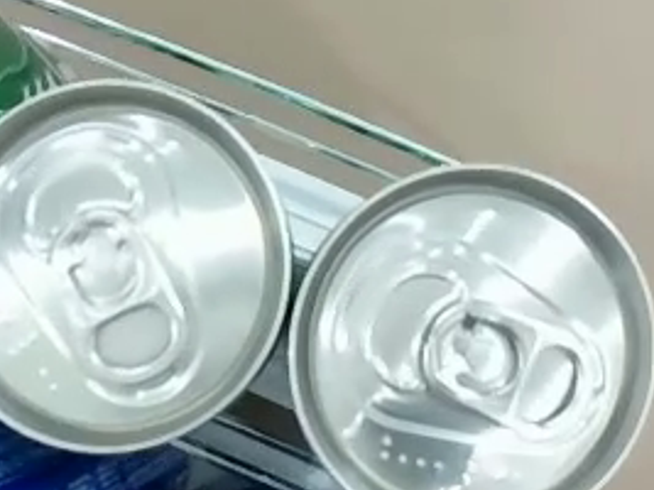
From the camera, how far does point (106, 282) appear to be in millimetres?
121

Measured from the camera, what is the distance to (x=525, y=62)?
26.9 cm

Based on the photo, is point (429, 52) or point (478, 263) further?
point (429, 52)

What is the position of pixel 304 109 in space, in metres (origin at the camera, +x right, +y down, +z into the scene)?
(-0.006, -0.041, 0.266)

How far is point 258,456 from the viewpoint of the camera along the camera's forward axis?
25.3 cm

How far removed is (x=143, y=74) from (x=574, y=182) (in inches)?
5.37

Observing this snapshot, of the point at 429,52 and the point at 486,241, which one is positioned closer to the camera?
the point at 486,241

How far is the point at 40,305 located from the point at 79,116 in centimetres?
2.8

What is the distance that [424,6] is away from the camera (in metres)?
0.27

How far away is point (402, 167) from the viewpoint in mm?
266

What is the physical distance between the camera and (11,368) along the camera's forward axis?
11.9 centimetres

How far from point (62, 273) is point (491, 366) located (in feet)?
0.20

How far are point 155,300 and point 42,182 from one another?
24mm

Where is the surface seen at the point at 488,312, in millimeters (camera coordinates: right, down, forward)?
(23, 9, 121)

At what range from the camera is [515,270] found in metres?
0.12

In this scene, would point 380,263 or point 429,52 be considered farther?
point 429,52

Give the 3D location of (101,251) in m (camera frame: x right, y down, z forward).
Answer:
(-0.032, 0.001, 0.122)

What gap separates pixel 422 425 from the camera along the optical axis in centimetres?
12.0

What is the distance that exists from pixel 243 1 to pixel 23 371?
17.6 cm

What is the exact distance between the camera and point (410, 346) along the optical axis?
0.396 ft

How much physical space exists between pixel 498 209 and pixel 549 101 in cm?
15.8
